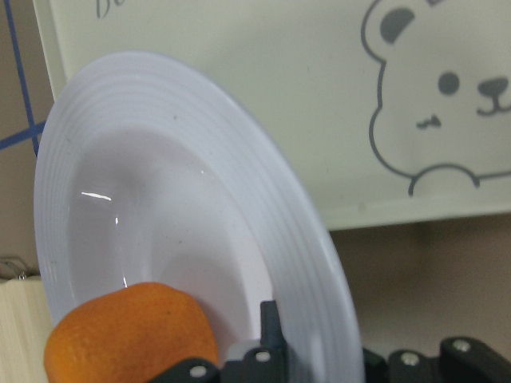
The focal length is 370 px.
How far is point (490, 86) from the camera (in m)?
0.168
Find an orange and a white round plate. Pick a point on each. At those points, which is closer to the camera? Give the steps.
Orange: pixel (128, 334), depth ≈ 15.8 cm
White round plate: pixel (164, 187), depth ≈ 18.7 cm
Comparison: 15.8 < 18.7
Answer: orange
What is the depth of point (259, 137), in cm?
12.0
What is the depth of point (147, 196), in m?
0.197
